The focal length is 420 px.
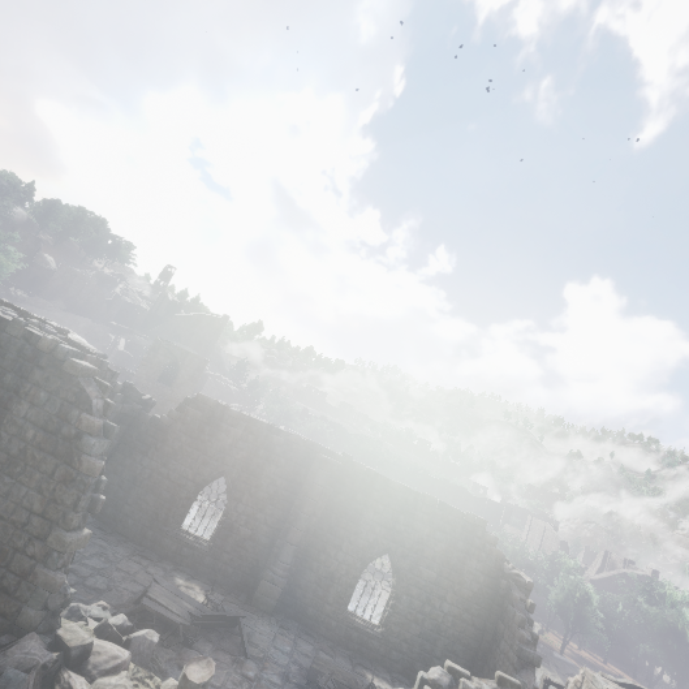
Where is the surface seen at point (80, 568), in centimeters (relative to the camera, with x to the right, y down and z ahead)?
(-924, 785, 1567)

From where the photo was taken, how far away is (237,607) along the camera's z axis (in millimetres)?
17502

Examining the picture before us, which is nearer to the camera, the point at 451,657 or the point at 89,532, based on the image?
the point at 89,532

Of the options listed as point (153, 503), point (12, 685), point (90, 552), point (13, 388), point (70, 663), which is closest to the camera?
point (12, 685)

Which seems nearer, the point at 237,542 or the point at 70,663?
the point at 70,663

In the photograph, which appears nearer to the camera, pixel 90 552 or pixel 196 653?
pixel 196 653

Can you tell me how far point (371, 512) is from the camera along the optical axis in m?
19.5

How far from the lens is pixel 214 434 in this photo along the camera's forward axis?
20.4 m

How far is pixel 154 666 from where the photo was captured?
12235mm

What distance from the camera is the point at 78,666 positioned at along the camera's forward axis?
10221 mm

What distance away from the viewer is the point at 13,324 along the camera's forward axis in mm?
11854

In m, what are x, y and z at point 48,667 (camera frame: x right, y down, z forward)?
(-6.25, 6.85, 9.62)

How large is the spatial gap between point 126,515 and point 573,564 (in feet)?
186

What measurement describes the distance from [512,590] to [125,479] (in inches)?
701

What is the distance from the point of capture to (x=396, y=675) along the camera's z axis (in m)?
17.8

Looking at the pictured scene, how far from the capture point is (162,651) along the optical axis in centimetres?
1320

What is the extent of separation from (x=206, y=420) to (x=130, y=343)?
188 ft

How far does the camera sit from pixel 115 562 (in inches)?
675

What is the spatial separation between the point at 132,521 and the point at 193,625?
7457 mm

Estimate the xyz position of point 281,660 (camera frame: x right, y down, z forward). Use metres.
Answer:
(-2.11, 11.00, 15.29)

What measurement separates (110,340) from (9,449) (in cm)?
6864

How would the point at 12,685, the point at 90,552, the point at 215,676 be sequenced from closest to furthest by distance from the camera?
the point at 12,685 → the point at 215,676 → the point at 90,552

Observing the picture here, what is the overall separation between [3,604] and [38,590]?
0.82 meters
